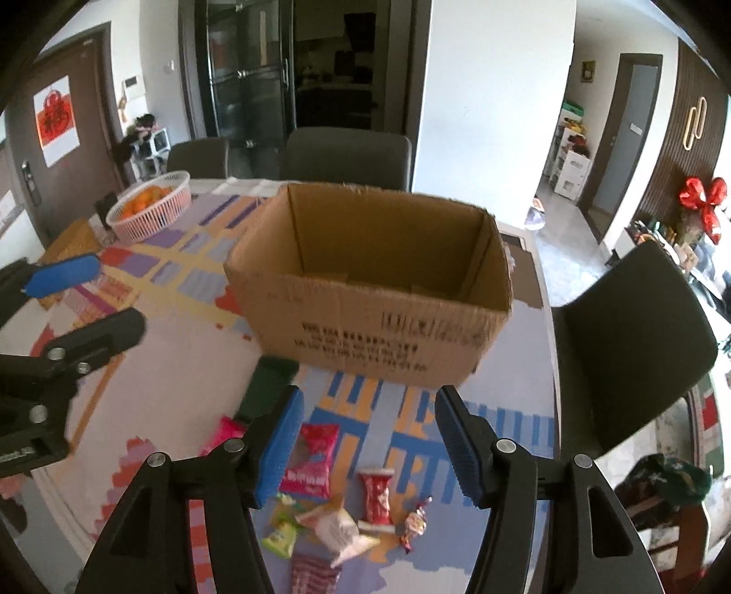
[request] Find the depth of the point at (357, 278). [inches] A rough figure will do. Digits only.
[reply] 15
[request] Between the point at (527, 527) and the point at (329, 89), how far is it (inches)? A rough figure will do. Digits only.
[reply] 142
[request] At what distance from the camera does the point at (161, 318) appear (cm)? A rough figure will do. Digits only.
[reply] 35
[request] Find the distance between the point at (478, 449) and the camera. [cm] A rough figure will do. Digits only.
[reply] 7
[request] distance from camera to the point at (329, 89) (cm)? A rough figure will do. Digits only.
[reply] 246
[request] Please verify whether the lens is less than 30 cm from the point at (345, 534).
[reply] yes
